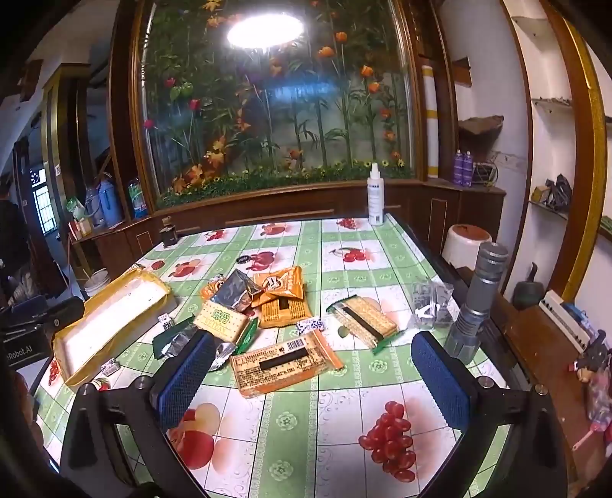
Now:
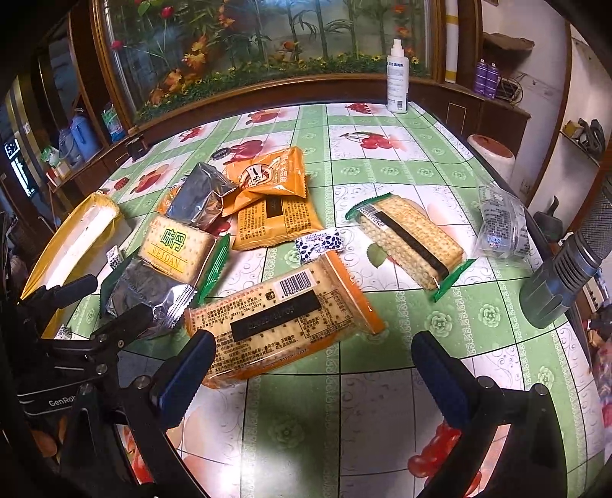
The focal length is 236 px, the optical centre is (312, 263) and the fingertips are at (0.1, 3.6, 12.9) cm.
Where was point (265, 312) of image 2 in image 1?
[278, 357]
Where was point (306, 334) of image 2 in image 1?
[300, 367]
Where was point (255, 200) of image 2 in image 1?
[272, 299]
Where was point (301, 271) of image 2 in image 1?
[298, 338]
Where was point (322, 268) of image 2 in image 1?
[310, 337]
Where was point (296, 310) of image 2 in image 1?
[295, 356]
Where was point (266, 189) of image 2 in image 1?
[279, 292]
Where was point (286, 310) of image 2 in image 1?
[290, 356]
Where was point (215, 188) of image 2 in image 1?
[248, 289]
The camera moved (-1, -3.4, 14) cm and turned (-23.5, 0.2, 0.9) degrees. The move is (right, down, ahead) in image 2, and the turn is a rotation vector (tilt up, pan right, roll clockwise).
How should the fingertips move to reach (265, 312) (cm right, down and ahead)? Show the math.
Same point in image 1: (278, 357)
Lens distortion: too large to triangulate
Depth ≈ 14.7 cm
Right of the camera = (x - centre x) * depth / focal length = (265 - 312) * 14.7 / 236 = -2.9 cm
Down from the camera = (y - centre y) * depth / focal length = (312 - 263) * 14.7 / 236 = 3.1 cm
Offset = (right, down, depth) - fingertips = (-2.9, 3.1, 14.7) - (0.1, 3.6, 12.9) = (-3.0, -0.5, 1.8) cm
Would closing now pinch that exact spot? no
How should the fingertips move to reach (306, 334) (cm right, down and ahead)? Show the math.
Same point in image 1: (300, 367)
Lens distortion: too large to triangulate
Depth ≈ 13.5 cm
Right of the camera = (x - centre x) * depth / focal length = (306 - 312) * 13.5 / 236 = -0.3 cm
Down from the camera = (y - centre y) * depth / focal length = (334 - 263) * 13.5 / 236 = 4.1 cm
Offset = (right, down, depth) - fingertips = (-0.3, 4.1, 13.5) - (0.1, 3.6, 12.9) = (-0.4, 0.5, 0.6) cm
Would closing now pinch that exact spot? yes
